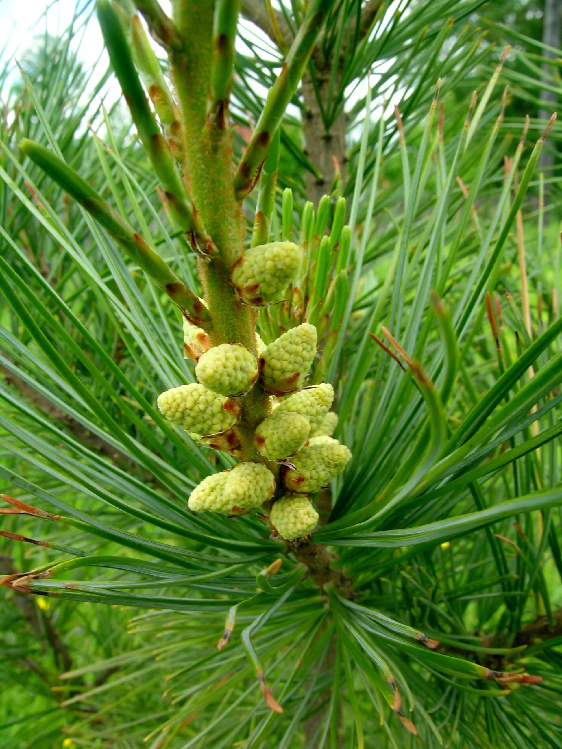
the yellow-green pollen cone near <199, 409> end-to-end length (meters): 0.012
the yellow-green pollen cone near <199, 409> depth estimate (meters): 0.126
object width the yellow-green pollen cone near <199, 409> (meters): 0.007
